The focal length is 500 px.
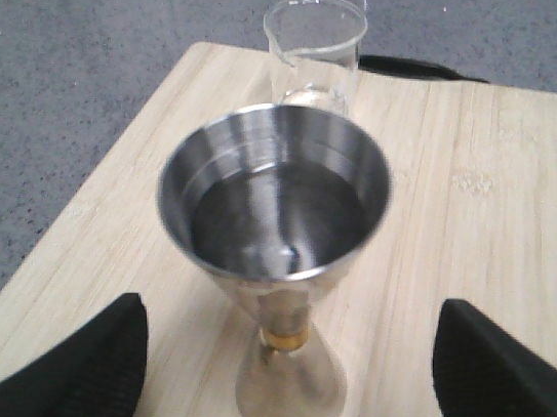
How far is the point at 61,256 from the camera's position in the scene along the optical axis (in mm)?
222

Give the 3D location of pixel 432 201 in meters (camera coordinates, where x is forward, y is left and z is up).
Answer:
(0.237, -0.073, 0.003)

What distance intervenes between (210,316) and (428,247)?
0.320 ft

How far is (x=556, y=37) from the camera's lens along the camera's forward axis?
35.2 cm

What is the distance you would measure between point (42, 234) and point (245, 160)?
171mm

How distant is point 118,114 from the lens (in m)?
0.308

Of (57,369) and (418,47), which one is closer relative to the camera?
(57,369)

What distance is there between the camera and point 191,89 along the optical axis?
0.293m

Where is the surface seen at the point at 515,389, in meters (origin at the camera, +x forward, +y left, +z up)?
(0.082, -0.038, -0.029)

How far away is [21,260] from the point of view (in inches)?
9.56

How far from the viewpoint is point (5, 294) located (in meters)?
0.212

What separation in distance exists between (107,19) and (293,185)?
1.049 ft

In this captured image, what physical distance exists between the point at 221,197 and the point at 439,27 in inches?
11.97

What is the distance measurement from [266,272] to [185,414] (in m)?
0.091

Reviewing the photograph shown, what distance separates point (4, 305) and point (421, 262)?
17.1 cm

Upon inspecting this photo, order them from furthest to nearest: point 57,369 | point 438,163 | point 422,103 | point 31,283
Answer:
1. point 422,103
2. point 438,163
3. point 31,283
4. point 57,369

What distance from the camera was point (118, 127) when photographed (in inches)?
11.85

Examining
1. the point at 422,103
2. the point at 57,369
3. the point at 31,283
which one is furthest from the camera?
the point at 422,103

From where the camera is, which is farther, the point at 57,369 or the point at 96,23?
the point at 96,23

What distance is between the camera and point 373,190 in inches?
4.35

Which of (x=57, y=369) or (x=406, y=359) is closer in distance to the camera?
(x=57, y=369)

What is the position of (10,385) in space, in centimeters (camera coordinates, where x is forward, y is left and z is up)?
(7.8, 3.9, -2.6)

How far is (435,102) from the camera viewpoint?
0.282 metres
